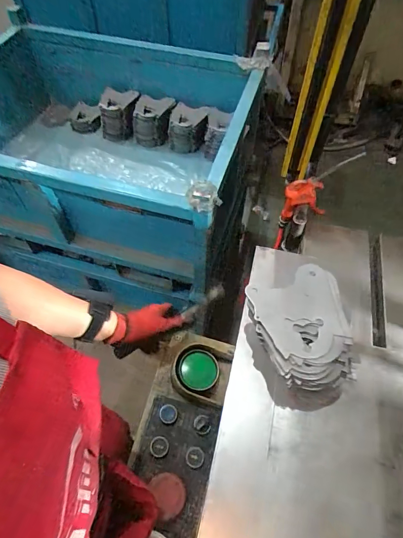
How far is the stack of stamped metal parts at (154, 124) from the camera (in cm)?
129.9
